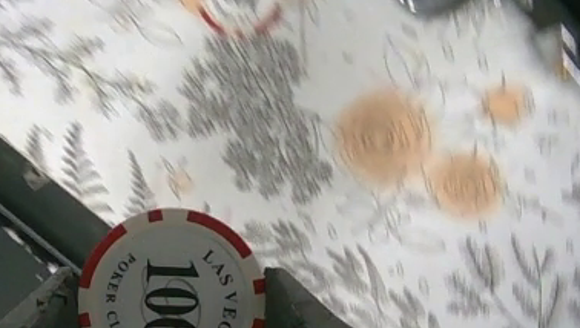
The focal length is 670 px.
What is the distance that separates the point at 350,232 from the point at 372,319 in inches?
1.63

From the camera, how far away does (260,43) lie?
0.31 meters

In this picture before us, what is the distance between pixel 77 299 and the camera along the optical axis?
12.9cm

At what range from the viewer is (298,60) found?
306 millimetres

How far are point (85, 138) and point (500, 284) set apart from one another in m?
0.20

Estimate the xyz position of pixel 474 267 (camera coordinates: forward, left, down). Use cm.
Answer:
(31.2, -8.1, 4.7)

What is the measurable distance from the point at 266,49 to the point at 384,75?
5.4 centimetres

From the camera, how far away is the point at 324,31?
307mm

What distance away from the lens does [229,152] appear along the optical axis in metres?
0.31

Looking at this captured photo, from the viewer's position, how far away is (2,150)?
0.992 feet

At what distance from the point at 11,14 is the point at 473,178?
0.738 ft

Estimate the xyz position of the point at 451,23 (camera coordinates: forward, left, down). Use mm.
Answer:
(309, -69, -61)

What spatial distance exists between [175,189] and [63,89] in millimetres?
71

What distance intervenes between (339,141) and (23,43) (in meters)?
0.15

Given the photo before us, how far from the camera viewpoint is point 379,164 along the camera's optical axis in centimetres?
30.9

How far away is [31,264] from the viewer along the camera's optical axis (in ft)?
0.99

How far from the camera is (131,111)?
30.4cm

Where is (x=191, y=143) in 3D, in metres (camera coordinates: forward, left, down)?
(0.305, 0.046, -0.010)
